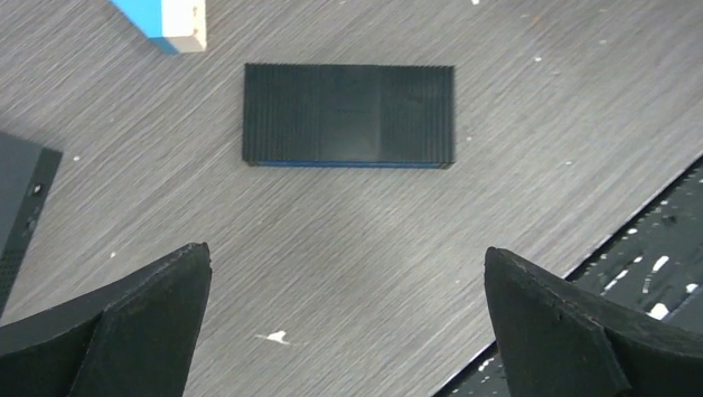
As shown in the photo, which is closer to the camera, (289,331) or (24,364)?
(24,364)

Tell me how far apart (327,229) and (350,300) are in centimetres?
5.1

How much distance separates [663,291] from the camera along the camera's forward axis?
333mm

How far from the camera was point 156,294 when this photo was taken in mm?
108

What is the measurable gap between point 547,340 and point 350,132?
0.231 meters

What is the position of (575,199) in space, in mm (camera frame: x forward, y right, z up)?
(338, 158, -1)

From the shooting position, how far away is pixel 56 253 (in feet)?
1.097

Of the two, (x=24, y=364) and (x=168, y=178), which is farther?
(x=168, y=178)

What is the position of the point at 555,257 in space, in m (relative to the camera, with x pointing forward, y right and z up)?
(0.336, 0.142, -0.041)

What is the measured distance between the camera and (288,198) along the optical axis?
13.28 inches

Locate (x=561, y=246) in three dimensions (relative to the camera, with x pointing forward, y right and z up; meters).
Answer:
(0.336, 0.147, -0.034)

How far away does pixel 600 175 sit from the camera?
33.9 cm

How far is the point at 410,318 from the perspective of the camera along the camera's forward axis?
333 mm

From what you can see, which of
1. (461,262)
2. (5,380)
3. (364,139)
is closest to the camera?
(5,380)

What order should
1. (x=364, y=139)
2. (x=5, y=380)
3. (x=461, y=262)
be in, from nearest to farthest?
(x=5, y=380)
(x=364, y=139)
(x=461, y=262)

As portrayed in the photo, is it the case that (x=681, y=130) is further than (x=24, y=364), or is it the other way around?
(x=681, y=130)

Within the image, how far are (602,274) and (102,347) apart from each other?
333 mm

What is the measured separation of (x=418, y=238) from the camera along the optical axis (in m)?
0.336

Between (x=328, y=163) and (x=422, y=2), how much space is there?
0.453ft

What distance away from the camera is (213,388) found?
329mm

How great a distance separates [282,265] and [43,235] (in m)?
0.168

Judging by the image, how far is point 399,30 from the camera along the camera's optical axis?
1.132 ft

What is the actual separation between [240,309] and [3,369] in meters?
0.279
